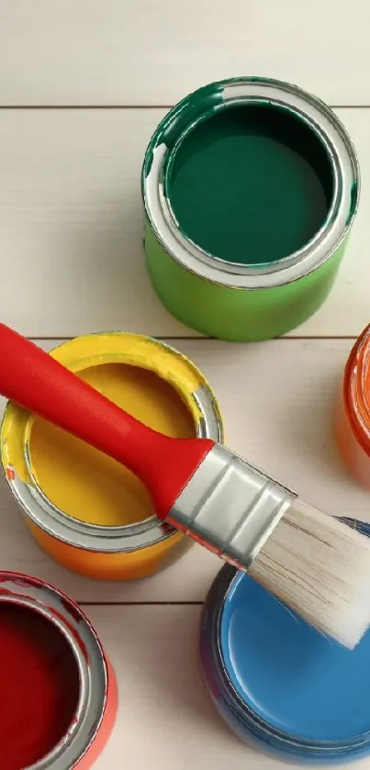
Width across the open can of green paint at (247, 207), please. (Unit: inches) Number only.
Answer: 3.3
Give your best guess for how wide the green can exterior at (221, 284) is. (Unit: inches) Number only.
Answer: 3.1
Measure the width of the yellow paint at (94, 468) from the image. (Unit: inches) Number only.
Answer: 2.5
